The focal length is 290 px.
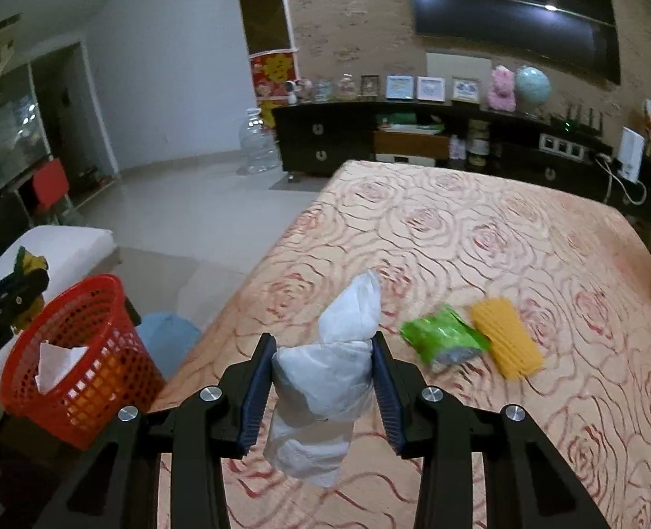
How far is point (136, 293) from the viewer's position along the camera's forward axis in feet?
3.209

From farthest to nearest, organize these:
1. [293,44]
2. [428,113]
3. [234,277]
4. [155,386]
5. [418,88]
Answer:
[293,44] > [428,113] > [418,88] > [234,277] > [155,386]

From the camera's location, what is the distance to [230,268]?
102.1 cm

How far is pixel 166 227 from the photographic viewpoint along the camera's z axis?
139.8cm

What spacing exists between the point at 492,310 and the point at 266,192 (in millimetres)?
1441

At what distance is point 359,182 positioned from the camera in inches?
19.59

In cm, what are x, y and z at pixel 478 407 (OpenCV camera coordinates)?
(11.7, 10.7, 17.4)

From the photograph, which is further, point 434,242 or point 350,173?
point 350,173

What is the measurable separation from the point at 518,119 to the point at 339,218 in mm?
1091

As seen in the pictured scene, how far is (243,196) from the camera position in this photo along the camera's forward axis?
1515 mm

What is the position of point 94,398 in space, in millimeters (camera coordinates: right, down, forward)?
(-193, 110, 158)

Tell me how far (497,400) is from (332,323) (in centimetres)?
16.6

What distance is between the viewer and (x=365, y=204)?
42.8 centimetres

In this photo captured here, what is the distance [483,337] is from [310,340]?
5.80 inches

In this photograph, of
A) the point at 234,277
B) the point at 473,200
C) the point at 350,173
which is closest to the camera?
the point at 473,200

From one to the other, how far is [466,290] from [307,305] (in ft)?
0.539

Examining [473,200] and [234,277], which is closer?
[473,200]

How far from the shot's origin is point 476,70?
3.687 feet

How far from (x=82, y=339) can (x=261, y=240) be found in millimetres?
895

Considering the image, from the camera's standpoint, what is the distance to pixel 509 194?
428 mm

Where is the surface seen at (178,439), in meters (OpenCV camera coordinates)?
(-0.036, 0.043, 0.053)

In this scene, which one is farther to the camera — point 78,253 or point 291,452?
point 78,253

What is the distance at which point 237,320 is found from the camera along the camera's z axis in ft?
0.890
